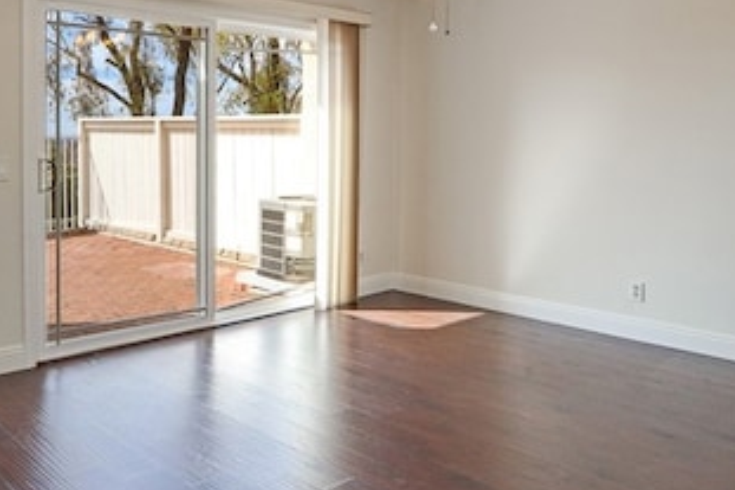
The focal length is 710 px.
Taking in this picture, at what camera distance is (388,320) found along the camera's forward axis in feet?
16.9

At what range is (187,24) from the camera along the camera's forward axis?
4.31 metres

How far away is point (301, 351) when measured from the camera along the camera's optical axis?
4.34 metres

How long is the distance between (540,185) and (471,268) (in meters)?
0.85

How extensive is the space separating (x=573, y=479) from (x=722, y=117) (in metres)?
2.57

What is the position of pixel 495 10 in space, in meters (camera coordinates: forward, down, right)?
(5.28, -1.73, 0.91)

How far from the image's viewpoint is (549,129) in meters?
5.16

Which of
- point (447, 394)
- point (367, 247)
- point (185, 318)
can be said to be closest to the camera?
point (447, 394)

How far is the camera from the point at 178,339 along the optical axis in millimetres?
4432

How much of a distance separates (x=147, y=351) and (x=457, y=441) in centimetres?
191

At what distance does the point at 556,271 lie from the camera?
527 centimetres

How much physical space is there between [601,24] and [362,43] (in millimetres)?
1676

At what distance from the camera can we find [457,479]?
2877 mm

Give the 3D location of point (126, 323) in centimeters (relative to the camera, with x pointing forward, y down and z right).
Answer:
(432, 48, -151)

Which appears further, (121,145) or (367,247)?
(367,247)

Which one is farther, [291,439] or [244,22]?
[244,22]

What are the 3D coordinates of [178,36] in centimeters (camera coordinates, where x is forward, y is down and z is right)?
(428, -133, -121)

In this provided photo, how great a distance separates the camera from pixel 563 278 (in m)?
5.25

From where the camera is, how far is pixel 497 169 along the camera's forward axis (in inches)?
214

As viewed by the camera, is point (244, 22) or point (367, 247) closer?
point (244, 22)

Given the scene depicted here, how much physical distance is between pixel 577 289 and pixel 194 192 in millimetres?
2657

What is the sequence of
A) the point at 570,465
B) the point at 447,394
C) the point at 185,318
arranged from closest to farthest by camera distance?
the point at 570,465
the point at 447,394
the point at 185,318

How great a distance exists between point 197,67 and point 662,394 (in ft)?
10.4
